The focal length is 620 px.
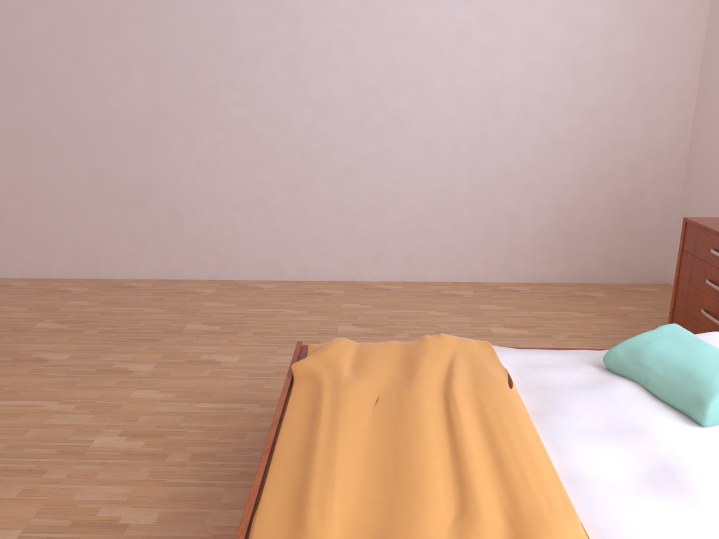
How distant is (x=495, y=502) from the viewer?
4.55ft

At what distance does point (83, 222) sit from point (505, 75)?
284 cm

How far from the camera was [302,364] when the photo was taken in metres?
2.10

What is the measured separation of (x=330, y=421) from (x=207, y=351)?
1.45 m

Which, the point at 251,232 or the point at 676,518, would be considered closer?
the point at 676,518

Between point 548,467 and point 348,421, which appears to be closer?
point 548,467

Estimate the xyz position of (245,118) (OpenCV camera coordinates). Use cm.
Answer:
(-71, -93, 386)

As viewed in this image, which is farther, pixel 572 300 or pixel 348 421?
pixel 572 300

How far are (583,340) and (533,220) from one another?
3.50ft

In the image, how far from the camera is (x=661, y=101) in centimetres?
376

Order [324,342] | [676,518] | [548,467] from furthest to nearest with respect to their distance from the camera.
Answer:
1. [324,342]
2. [548,467]
3. [676,518]

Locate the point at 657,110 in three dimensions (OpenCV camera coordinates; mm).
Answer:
(1810, -966, 3780)

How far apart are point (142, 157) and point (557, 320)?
2.71m

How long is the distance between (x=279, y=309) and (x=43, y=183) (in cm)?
181

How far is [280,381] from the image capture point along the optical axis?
2710mm

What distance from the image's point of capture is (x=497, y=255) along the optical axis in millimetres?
4057

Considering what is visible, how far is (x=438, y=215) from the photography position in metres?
3.99

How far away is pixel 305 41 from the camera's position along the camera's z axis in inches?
147

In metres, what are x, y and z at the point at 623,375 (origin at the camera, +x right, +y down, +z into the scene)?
(0.86, 0.34, 2.02)

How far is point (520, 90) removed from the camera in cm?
377

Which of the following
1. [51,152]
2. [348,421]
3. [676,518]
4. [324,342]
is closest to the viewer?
[676,518]

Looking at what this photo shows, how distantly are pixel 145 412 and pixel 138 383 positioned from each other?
10.8 inches

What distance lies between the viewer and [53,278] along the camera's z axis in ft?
13.7
